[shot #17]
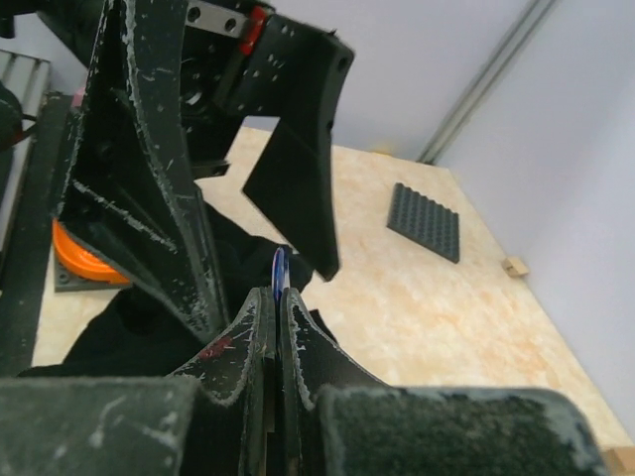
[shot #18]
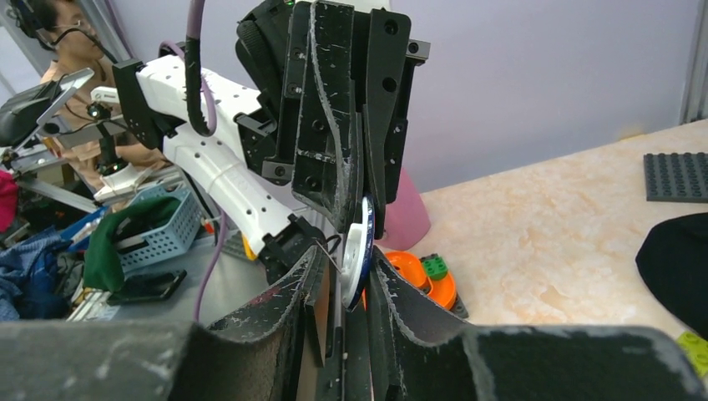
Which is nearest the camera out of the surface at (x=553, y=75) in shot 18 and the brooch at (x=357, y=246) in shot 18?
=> the brooch at (x=357, y=246) in shot 18
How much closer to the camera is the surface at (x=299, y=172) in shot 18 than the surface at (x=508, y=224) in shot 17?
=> 59.0 cm
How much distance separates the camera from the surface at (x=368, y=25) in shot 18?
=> 18.1 cm
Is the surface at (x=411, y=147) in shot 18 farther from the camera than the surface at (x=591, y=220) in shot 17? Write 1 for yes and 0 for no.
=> 1
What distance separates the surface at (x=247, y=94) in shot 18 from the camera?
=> 36.5 cm
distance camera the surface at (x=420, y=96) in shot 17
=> 84.1 cm
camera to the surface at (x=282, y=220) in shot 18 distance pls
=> 48.6 cm
